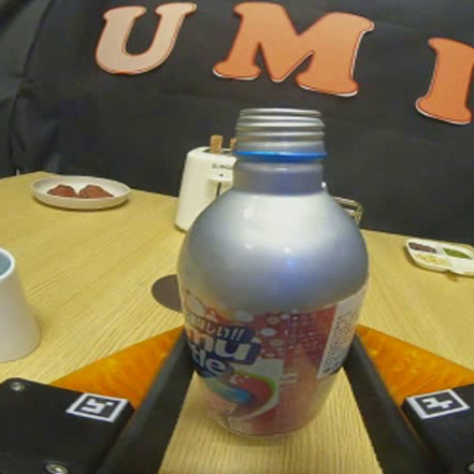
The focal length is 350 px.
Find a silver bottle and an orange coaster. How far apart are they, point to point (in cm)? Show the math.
Silver bottle: pixel (272, 281), depth ≈ 9.6 cm
Orange coaster: pixel (111, 374), depth ≈ 9.7 cm
Offset in the image plane ≈ 6.9 cm
Depth offset = 9.7 - 9.6 = 0.1 cm
Straight-line distance = √(offset in the image plane² + depth offset²) = √(6.9² + 0.1²) = 6.9 cm
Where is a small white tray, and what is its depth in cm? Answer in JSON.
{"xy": [445, 257], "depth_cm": 61.3}
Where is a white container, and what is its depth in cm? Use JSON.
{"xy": [203, 187], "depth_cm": 58.9}
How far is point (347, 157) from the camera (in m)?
0.80
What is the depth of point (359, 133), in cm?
78.4
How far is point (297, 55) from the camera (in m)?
0.77
